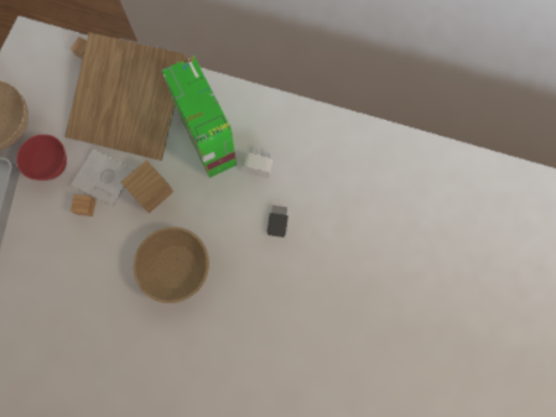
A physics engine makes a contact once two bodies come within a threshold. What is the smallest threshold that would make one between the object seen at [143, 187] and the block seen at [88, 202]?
Approx. 5.2 cm

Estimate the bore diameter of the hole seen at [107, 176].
Approx. 2.5 cm

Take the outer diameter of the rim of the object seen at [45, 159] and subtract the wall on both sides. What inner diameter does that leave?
Approx. 7.3 cm

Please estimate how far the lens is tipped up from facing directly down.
Approx. 13°

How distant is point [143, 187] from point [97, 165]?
Approx. 10.7 cm

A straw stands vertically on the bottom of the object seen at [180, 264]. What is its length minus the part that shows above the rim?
Approx. 3.6 cm

